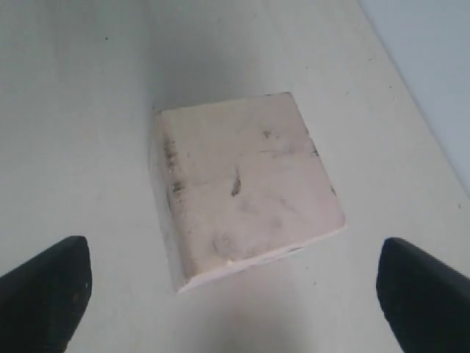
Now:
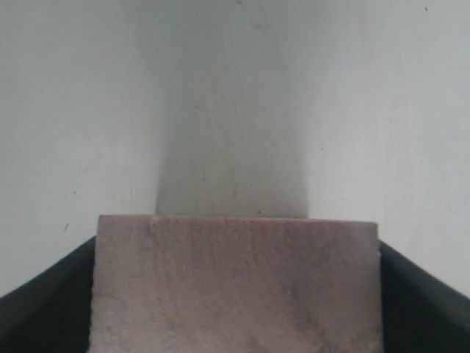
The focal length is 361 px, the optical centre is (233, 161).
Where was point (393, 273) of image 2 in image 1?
on the gripper
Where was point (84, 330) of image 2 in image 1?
on the gripper
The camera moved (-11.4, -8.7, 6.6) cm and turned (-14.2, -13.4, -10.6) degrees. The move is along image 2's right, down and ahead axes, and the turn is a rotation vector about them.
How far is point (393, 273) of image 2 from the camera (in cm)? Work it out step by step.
Same point in image 1: it moves with the camera, so can't triangulate
Depth ≈ 9.4 cm
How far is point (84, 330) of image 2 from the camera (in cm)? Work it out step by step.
Same point in image 1: it moves with the camera, so can't triangulate
Depth ≈ 9.4 cm
